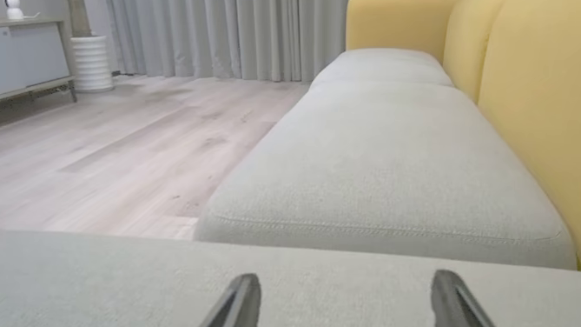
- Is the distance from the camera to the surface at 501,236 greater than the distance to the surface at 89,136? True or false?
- false
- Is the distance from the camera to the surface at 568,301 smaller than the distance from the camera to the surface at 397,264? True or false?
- true
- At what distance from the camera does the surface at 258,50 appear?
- ~3.87 m
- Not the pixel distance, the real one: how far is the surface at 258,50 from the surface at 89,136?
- ~1.90 m
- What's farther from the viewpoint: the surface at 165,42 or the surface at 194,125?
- the surface at 165,42
